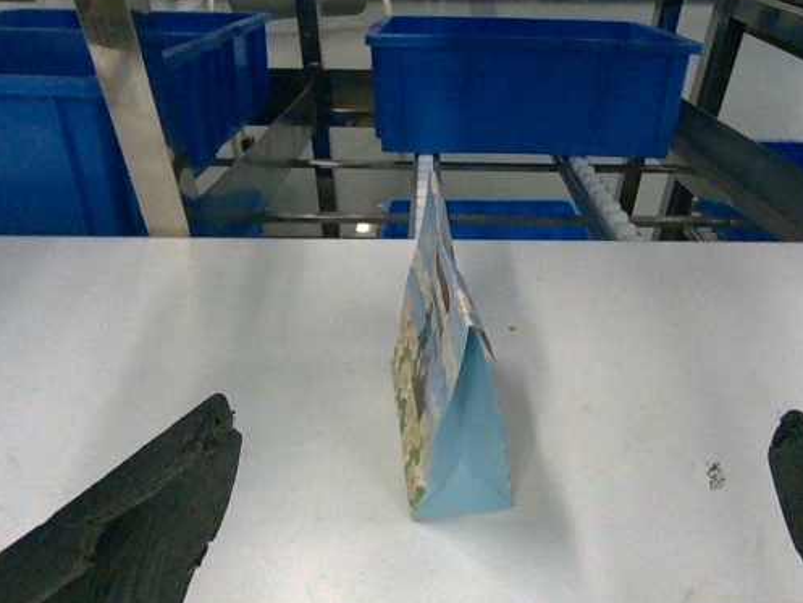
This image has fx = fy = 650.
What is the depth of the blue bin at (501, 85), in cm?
91.0
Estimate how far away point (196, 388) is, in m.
0.428
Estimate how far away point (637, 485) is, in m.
0.370
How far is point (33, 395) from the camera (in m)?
0.421
